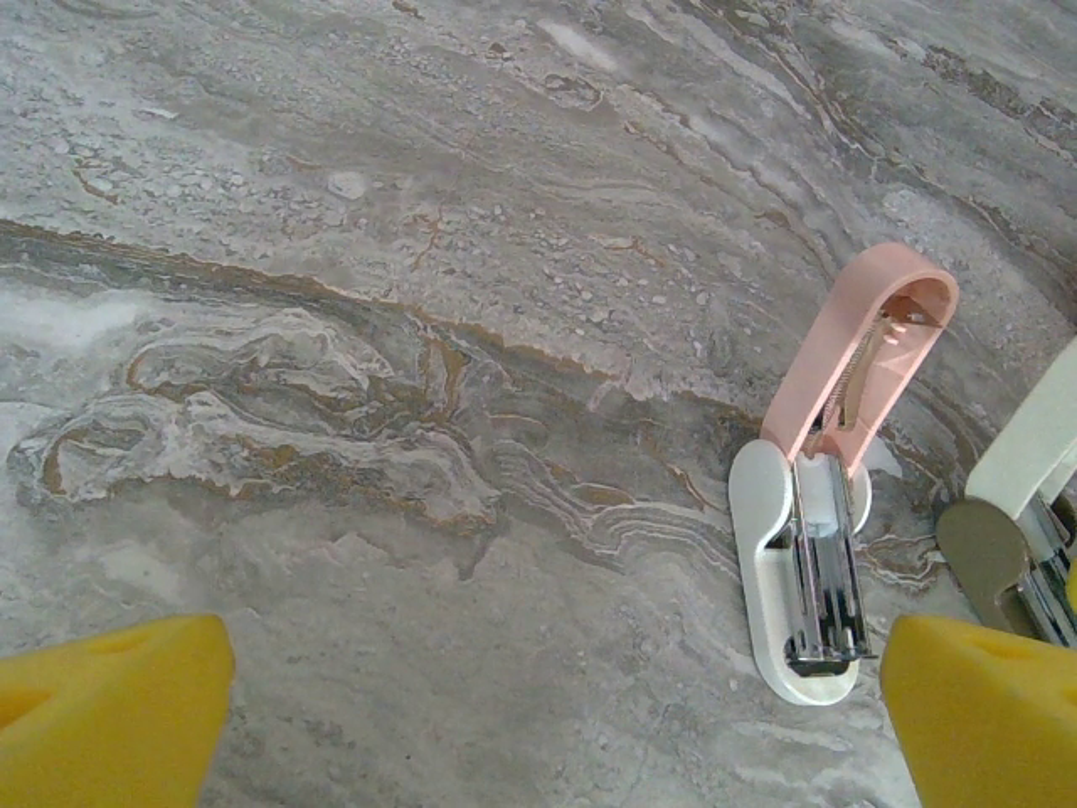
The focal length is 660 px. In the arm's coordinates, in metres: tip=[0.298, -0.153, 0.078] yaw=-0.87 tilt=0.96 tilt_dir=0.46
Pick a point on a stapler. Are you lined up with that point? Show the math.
Stapler: at (798, 480)
Spot straight below the gripper: (466, 685)
Error right in the image ≈ 0.078 m
Error up in the image ≈ 0.048 m
Image right, in the arm's axes = (cos(yaw), sin(yaw)) = (cos(-0.87), sin(-0.87)) = (0.645, -0.764)
Image up, in the arm's axes = (-sin(yaw), cos(yaw)) = (0.764, 0.645)
Move = error right · image right + error up · image up = 0.078 · (0.645, -0.764) + 0.048 · (0.764, 0.645) = (0.087, -0.029) m
Goal = tip + move = (0.298, -0.153) + (0.087, -0.029) = (0.385, -0.182) m
Length of the move = √(0.087² + (-0.029)²) = 0.092 m
Lined up (within 0.02 m)? 0.092 ≥ 0.02, so no
